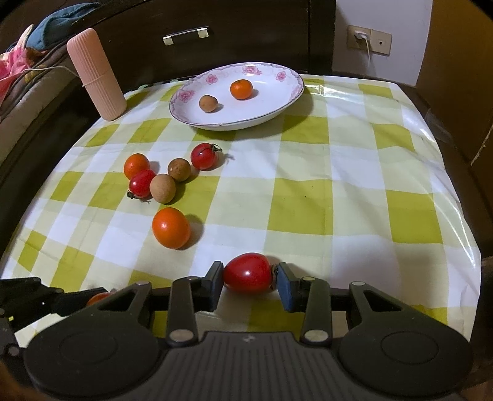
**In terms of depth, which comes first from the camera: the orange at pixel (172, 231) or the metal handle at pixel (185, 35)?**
the orange

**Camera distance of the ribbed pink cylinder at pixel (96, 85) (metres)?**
0.283m

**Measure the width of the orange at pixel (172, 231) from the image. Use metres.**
0.035m

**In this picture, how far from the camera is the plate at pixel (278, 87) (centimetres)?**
29.7cm

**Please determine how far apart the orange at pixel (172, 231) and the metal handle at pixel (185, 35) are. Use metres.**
0.372m

